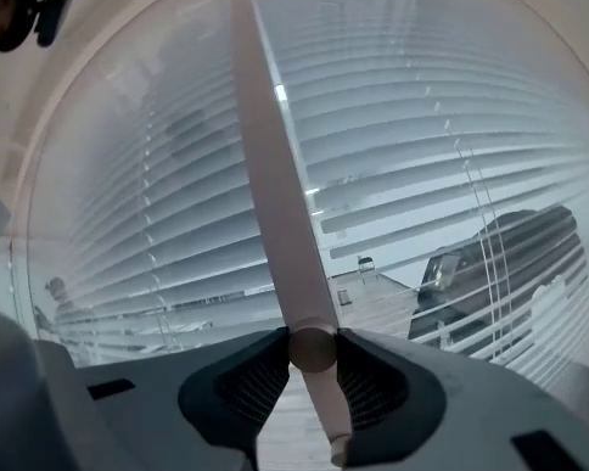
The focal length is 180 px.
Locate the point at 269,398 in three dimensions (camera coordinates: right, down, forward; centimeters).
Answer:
(-1.6, 9.5, 8.6)

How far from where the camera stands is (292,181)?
12.7 cm

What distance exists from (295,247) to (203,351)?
0.267 ft

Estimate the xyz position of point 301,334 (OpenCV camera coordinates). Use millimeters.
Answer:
(4, 62, 107)

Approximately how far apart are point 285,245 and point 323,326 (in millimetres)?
60

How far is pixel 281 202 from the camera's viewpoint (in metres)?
0.127

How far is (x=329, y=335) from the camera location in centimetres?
10.5

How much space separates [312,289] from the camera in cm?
12.2

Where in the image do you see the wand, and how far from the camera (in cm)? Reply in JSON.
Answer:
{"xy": [273, 169], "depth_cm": 12.8}

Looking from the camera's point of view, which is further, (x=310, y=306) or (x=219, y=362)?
(x=310, y=306)

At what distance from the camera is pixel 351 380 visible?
0.293 ft

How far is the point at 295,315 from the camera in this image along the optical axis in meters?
0.121

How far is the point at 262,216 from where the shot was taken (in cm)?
12.7

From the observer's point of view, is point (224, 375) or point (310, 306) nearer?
point (224, 375)

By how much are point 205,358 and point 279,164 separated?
123 mm

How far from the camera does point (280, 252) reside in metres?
0.127

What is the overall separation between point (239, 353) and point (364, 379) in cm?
6.3
